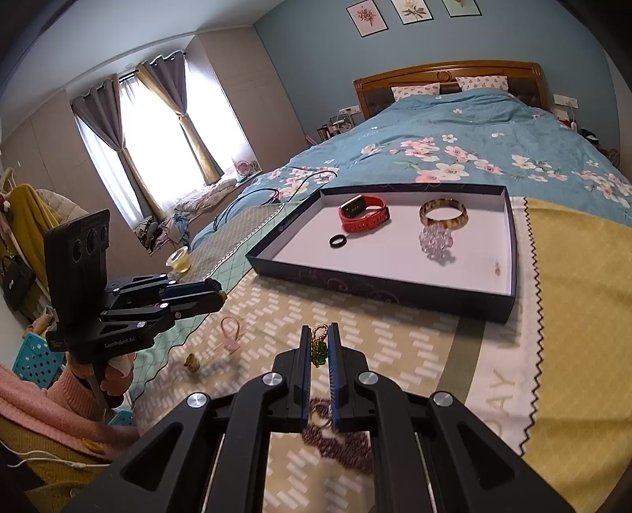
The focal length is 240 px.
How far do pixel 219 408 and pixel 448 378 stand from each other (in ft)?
0.47

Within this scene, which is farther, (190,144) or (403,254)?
(190,144)

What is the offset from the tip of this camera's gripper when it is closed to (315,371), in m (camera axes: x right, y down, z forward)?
(-0.003, 0.042, 0.055)

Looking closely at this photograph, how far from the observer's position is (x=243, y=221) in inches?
20.85

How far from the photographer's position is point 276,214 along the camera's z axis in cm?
47.4

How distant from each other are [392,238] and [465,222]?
95mm

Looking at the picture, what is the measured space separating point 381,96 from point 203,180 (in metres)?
2.05

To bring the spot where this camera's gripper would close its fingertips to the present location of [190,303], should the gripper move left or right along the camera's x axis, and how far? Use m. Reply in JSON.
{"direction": "left", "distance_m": 0.104}

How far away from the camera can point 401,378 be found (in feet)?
0.50

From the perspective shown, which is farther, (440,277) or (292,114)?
(292,114)

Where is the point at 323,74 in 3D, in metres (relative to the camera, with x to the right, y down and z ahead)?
(0.065, -2.166, 1.987)

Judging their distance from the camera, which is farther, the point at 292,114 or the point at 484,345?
the point at 292,114

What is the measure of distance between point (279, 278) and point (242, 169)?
2596 mm

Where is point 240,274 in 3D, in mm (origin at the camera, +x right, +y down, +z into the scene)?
(-113, 2, 344)

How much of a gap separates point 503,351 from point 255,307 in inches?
9.87

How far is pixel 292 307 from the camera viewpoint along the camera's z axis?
0.25 metres

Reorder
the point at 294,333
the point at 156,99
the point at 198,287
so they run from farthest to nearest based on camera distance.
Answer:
1. the point at 156,99
2. the point at 294,333
3. the point at 198,287

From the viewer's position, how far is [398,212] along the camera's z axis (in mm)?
314

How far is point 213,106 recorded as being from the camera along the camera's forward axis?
6.818ft

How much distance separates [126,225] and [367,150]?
6.356ft

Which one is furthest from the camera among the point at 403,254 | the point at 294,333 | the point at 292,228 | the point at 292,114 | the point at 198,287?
the point at 292,114

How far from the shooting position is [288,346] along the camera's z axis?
213mm

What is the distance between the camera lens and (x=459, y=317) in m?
0.17

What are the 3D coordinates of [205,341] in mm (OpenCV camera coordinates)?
(-133, 81, 258)

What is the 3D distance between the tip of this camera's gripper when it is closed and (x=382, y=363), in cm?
6.8

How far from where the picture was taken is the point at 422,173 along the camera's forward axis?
508 mm

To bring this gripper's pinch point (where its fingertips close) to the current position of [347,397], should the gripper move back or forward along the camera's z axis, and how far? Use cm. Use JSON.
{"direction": "back", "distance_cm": 5.4}
